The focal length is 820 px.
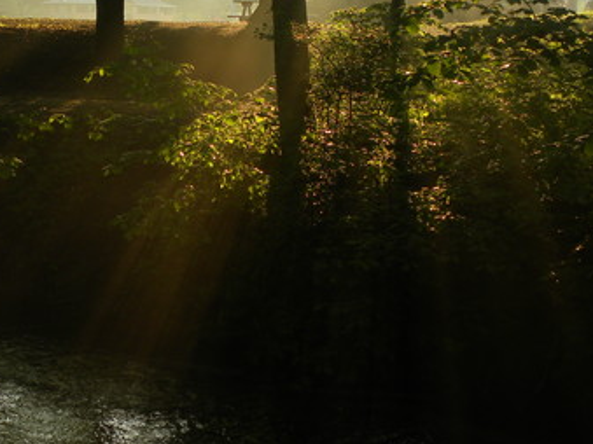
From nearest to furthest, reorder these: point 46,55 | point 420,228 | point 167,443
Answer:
point 167,443
point 420,228
point 46,55

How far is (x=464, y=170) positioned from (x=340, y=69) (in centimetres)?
199

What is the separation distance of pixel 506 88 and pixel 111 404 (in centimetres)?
485

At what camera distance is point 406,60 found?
931cm

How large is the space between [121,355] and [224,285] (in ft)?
4.37

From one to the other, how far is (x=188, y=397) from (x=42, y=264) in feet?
10.9

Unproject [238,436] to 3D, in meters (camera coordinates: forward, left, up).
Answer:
(7.05, 0.50, -1.78)

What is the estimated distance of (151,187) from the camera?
10092mm

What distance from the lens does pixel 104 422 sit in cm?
706

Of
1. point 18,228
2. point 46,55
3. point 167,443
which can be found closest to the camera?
point 167,443

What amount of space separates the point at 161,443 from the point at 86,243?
3952mm

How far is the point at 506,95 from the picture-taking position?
836 cm

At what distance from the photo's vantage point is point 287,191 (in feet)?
29.6

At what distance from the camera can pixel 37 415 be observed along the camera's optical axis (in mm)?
7068

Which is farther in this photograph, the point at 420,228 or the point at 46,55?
the point at 46,55

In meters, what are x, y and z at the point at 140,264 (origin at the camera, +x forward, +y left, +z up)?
(9.57, 1.82, -0.50)

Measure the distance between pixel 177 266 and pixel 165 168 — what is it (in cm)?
195

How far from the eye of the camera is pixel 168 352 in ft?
28.4

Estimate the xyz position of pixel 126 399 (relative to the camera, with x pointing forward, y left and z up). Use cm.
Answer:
(755, 156, -162)

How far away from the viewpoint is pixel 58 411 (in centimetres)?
718

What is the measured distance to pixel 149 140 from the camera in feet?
37.1

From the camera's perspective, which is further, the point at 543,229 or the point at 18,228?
the point at 18,228

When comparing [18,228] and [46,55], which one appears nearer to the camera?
[18,228]
